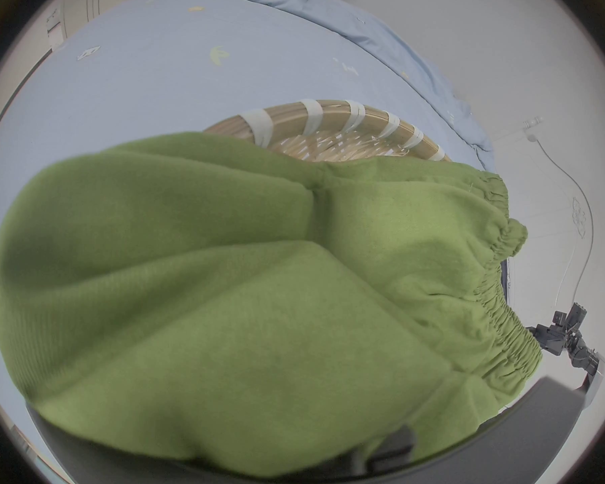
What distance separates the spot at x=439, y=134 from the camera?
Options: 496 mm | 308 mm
308 mm
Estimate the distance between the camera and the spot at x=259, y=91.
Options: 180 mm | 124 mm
124 mm
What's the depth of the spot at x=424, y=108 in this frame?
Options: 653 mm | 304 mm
304 mm
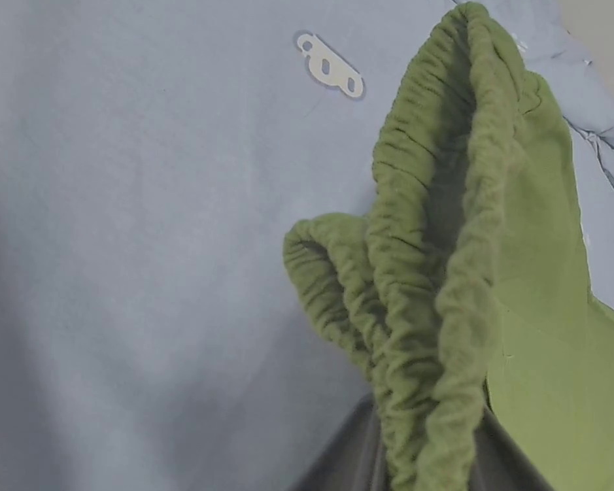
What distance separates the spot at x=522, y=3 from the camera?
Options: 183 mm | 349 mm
349 mm
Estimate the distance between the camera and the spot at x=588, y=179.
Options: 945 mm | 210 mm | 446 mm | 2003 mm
446 mm
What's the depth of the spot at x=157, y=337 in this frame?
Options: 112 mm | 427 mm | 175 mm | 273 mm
112 mm
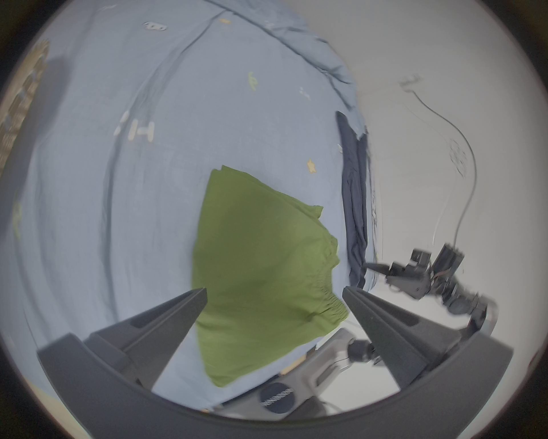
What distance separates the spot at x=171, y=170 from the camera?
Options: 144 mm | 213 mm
144 mm
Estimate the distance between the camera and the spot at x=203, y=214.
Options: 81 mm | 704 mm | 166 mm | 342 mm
166 mm
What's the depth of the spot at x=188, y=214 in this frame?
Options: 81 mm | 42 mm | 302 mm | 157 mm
157 mm
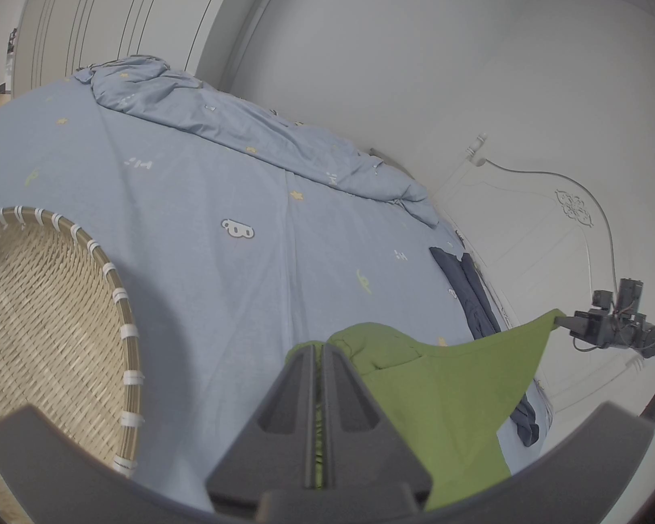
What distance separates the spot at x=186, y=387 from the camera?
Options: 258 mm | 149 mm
149 mm
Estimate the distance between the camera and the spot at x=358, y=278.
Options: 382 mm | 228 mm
382 mm
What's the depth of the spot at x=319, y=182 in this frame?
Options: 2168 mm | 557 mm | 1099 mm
557 mm
